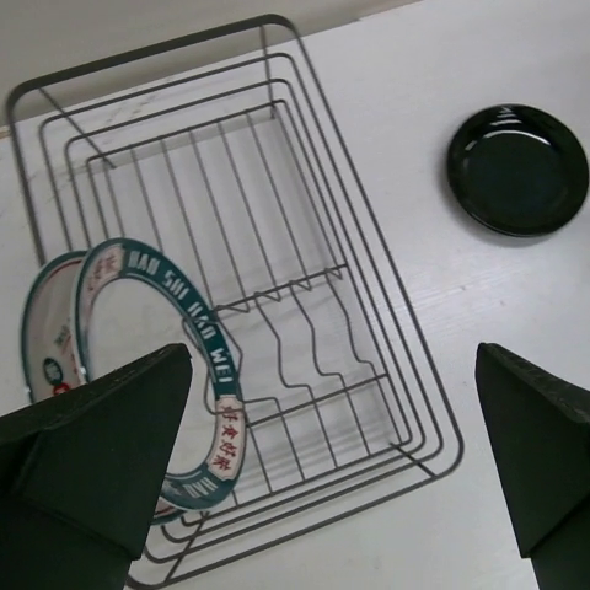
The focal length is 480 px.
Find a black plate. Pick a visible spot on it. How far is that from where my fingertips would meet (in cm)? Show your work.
Where the fingertips would meet: at (328, 354), depth ≈ 14.9 cm
Black plate: at (518, 165), depth ≈ 50.3 cm
Forward = object depth − fingertip depth = 50.3 − 14.9 = 35.4 cm
Right of the fingertips ≈ 18.5 cm
Down from the fingertips ≈ -16.0 cm
Total distance = √(forward² + right² + down²) = √(35.4² + 18.5² + (-16.0)²) = 43.0 cm
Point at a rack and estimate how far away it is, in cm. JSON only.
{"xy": [219, 165], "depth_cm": 49.6}
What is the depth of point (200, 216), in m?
0.482
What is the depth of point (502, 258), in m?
0.485
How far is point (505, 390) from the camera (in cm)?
12.3
